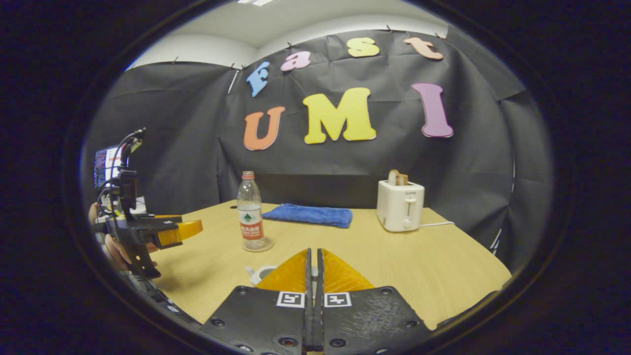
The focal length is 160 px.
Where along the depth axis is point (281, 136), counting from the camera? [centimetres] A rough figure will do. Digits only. 84
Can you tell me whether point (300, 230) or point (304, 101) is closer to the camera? point (300, 230)
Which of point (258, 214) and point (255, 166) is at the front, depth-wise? point (258, 214)
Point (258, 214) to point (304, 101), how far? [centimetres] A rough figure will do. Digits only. 73
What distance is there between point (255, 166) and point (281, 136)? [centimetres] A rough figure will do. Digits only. 26
